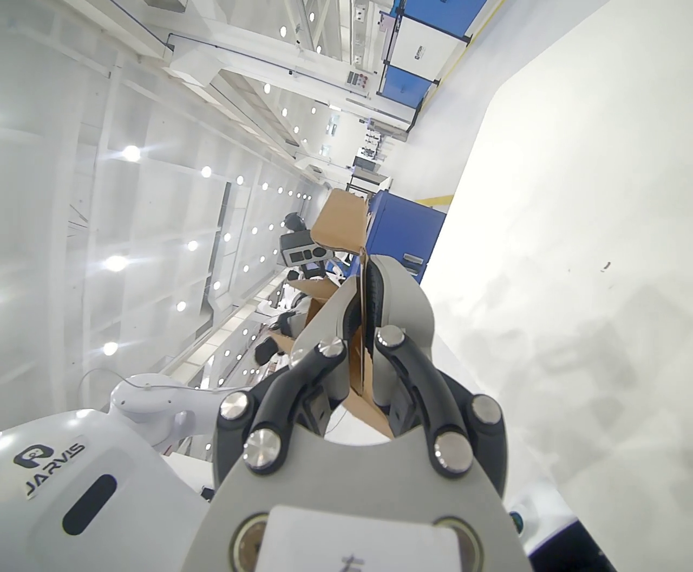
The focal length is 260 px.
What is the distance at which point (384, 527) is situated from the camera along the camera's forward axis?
0.045m

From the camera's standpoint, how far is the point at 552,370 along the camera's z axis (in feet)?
0.895

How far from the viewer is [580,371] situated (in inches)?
9.64

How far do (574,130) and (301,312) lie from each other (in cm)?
44.6

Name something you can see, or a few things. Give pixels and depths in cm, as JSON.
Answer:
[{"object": "thin carton panel", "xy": [362, 304], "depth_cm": 11.6}]

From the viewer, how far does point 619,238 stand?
248 mm

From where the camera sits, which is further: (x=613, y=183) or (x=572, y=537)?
(x=572, y=537)

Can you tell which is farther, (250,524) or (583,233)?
(583,233)

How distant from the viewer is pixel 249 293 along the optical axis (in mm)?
6754

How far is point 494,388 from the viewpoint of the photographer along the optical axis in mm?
341

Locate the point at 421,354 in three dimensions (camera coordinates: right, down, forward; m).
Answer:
(0.021, 0.026, 0.082)

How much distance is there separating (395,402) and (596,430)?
25.1cm

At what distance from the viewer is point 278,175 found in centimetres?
665.9

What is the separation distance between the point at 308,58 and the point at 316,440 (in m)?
4.791

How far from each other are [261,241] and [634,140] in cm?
722.9

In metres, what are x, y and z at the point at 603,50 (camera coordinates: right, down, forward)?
(0.341, -0.310, 0.324)

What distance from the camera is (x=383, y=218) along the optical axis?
4.356ft

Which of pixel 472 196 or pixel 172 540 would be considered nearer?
pixel 172 540
